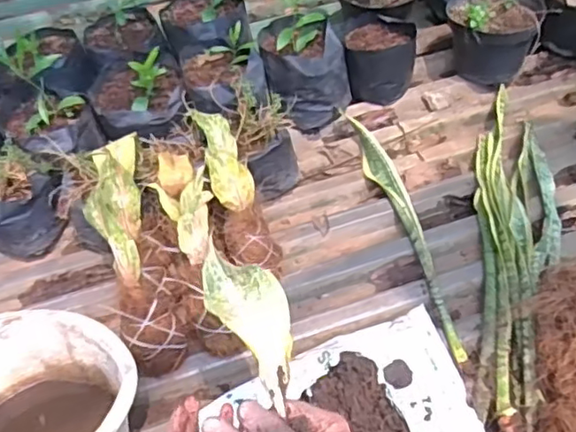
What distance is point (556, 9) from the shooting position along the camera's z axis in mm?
1068

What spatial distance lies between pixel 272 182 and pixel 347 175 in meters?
0.142

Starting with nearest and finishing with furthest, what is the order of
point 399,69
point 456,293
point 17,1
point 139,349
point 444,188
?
point 139,349 < point 456,293 < point 444,188 < point 399,69 < point 17,1

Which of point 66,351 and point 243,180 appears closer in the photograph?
point 66,351

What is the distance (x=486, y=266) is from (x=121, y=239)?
1.683 ft

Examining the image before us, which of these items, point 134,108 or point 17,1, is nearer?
point 134,108

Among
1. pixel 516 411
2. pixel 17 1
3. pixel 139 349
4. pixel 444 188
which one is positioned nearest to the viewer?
pixel 516 411

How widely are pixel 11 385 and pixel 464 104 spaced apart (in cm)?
86.1

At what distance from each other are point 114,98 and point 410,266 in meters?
0.567

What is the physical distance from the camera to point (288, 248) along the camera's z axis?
94.9 cm

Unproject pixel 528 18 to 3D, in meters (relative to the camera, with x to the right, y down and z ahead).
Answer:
(0.425, -0.349, 1.057)

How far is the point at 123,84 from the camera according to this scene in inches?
40.87

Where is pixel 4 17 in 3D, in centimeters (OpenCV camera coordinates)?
(-64.5, -45.3, 139.2)

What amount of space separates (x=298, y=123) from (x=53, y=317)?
22.12 inches

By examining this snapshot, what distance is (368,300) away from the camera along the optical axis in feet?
2.846

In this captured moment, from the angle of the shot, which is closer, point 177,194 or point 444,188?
point 177,194

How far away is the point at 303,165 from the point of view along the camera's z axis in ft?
3.458

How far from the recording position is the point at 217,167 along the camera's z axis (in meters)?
0.884

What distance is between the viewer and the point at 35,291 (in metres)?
0.962

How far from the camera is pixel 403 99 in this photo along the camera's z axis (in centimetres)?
112.4

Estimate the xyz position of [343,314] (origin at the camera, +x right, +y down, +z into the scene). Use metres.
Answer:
(0.079, 0.139, 0.852)

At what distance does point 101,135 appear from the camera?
3.308 feet

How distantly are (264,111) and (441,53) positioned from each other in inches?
16.88
